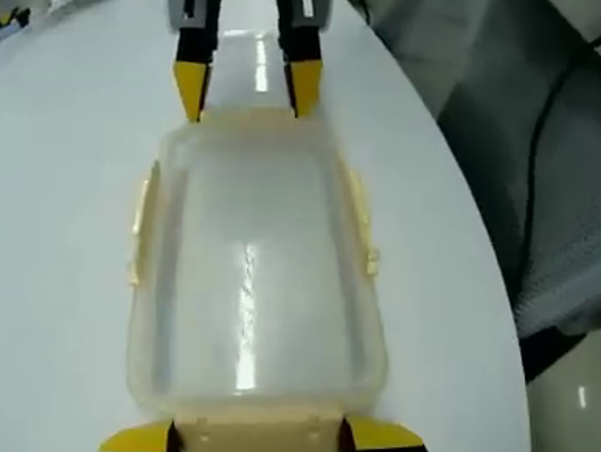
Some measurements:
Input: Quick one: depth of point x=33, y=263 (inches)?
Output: 6.7 in
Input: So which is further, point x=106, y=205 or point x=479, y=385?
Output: point x=106, y=205
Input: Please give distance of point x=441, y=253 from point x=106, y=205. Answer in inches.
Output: 8.9 in
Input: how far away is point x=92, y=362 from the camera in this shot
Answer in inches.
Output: 5.5 in
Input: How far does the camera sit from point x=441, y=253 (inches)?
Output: 7.8 in
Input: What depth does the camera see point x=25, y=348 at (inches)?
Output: 5.4 in
